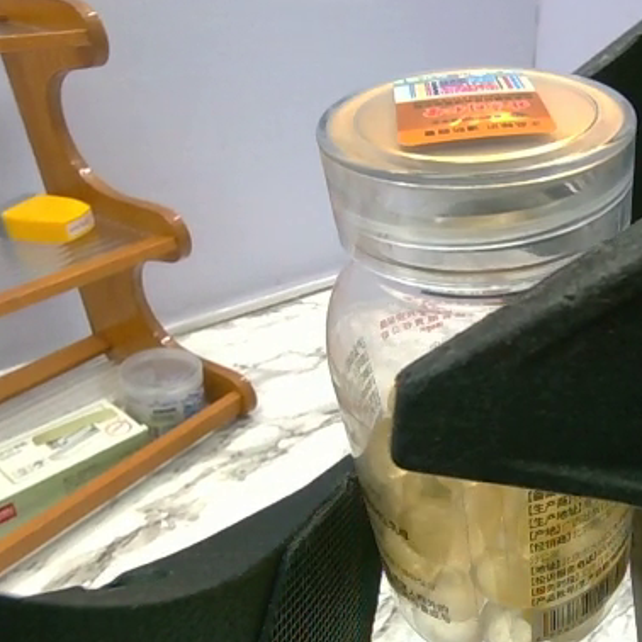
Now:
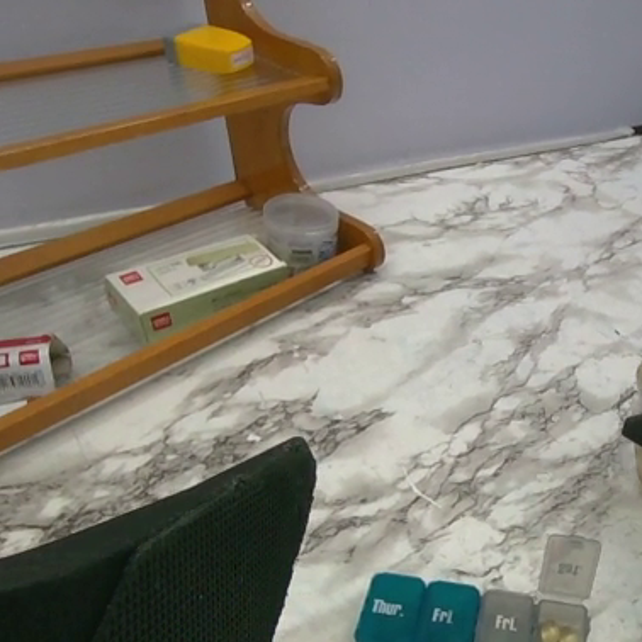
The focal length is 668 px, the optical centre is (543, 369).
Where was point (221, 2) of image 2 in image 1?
[57, 170]
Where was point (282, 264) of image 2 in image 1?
[143, 427]
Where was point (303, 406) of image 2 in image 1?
hidden
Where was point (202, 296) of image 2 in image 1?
[52, 478]
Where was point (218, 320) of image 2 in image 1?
[71, 502]
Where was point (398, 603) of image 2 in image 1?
out of view
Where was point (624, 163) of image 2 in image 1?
hidden
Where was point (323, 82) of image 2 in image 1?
[170, 242]
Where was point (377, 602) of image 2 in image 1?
out of view
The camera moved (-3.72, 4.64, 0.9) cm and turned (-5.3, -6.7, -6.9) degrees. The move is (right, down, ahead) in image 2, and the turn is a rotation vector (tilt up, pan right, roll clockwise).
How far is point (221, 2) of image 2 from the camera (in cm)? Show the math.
In image 1: (57, 170)
Lens distortion: too large to triangulate
Depth ≈ 52.2 cm
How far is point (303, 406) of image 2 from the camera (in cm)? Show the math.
In image 1: hidden, so can't triangulate
Depth ≈ 45.8 cm
